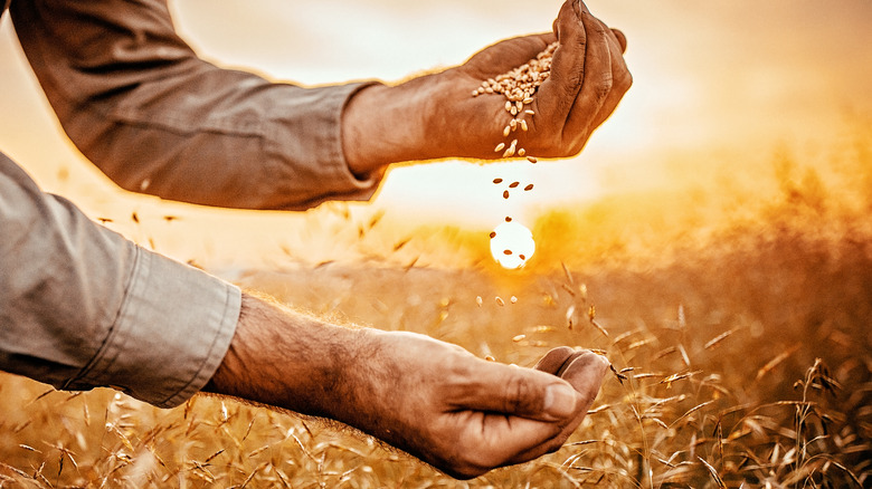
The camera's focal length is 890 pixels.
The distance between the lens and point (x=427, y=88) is 85 cm.
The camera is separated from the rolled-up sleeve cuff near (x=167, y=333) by 57 cm.
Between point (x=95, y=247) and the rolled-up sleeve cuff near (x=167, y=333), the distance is 7 cm.
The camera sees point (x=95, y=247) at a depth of 55 cm.
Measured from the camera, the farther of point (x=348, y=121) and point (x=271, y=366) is point (x=348, y=121).
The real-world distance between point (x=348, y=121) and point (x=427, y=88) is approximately 8 cm.
